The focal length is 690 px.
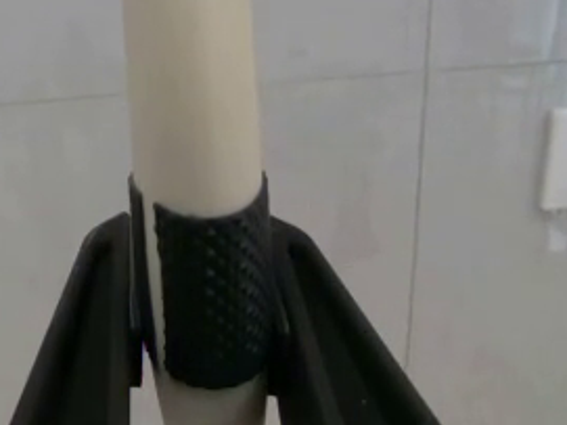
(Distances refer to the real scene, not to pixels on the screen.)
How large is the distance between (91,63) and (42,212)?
125mm

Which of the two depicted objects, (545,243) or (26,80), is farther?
(545,243)

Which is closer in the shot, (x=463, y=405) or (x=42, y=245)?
(x=42, y=245)

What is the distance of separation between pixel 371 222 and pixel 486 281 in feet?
0.426

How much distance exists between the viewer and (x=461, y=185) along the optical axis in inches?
25.45

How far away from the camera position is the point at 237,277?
0.309 ft

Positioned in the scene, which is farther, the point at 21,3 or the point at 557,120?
the point at 557,120

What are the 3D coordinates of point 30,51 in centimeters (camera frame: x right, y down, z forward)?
(-19.2, -12.3, 51.9)

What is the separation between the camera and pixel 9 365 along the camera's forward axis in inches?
22.26

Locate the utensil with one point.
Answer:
[187,42]

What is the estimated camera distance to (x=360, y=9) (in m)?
0.565

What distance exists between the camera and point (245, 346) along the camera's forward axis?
9.7 cm

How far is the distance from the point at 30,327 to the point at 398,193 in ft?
1.108

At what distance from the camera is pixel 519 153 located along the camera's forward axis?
2.136 feet

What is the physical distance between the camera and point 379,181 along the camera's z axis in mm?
622

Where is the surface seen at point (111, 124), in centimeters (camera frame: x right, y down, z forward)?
(-13.7, -7.0, 54.9)

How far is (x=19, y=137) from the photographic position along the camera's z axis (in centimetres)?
53.2

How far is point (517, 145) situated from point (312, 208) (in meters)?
0.183
